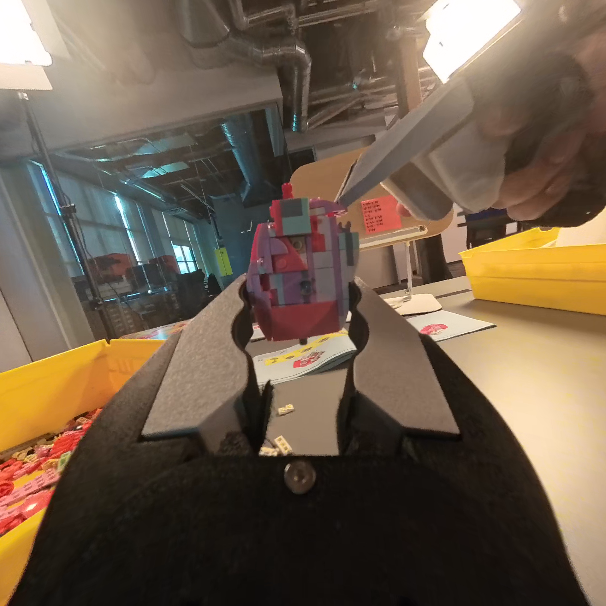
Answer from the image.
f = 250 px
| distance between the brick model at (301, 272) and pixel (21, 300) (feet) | 12.6 |
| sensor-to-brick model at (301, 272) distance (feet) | 0.4 |
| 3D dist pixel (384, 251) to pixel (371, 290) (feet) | 14.9 |
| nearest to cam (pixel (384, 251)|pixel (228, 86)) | pixel (228, 86) |
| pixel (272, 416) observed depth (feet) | 0.9 |
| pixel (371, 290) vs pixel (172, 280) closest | pixel (371, 290) |
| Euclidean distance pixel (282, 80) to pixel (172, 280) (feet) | 12.2 |
